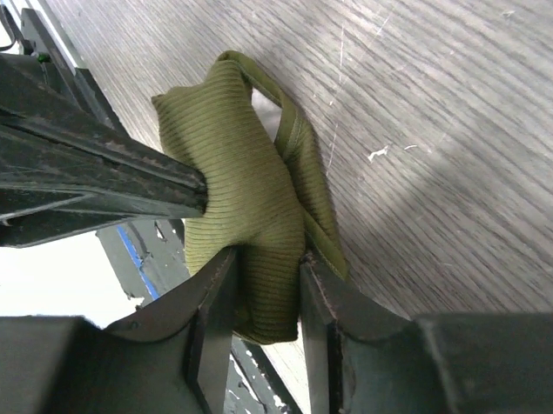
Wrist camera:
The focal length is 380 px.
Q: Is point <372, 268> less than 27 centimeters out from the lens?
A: yes
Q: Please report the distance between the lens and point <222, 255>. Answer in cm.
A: 13.3 centimeters from the camera.
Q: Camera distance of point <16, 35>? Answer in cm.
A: 37.5 centimeters.
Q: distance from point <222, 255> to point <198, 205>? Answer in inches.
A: The distance is about 0.8 inches.
